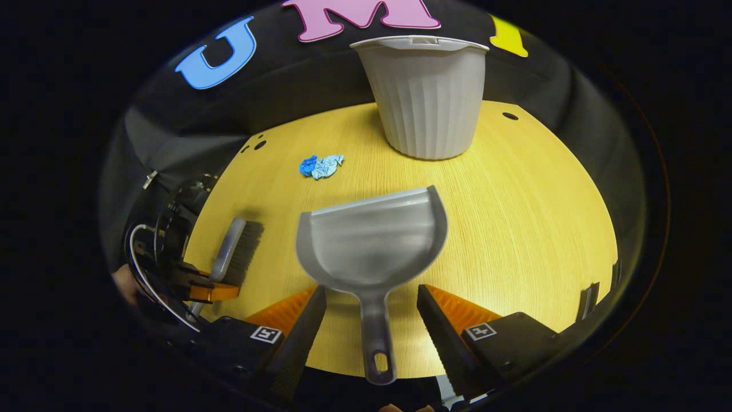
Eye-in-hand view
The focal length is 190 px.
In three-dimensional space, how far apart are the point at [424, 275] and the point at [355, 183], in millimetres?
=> 186
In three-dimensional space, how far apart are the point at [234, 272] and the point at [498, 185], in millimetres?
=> 461
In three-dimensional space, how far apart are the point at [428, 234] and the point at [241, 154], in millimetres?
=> 663
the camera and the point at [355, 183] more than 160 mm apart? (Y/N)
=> Y
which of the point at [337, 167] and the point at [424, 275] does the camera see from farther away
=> point at [337, 167]
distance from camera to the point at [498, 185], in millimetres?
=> 227
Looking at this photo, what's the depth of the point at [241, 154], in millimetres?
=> 518
